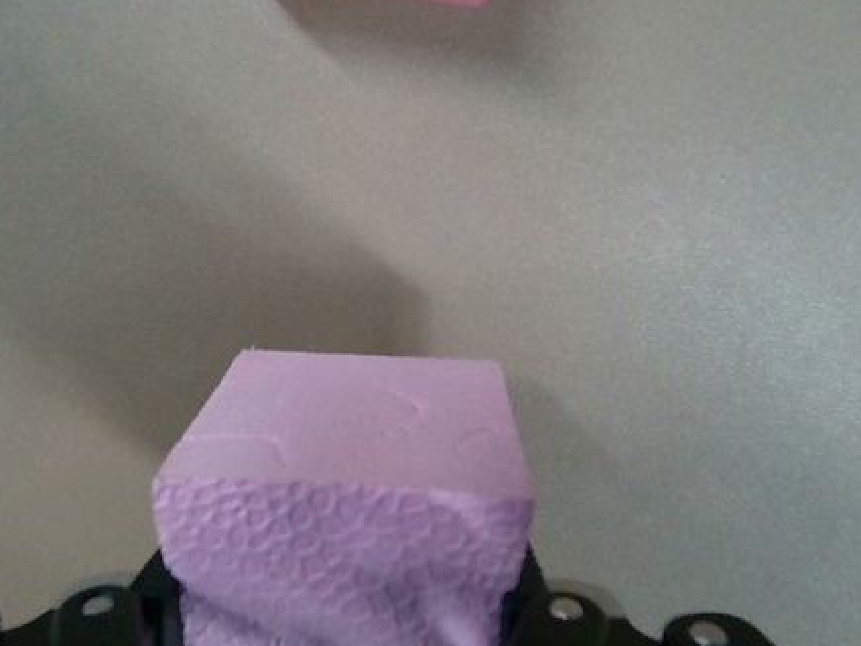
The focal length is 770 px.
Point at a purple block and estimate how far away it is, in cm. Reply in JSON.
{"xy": [345, 493], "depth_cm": 11.9}
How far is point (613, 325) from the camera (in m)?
0.209
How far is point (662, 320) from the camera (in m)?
0.208
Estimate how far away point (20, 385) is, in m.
0.219
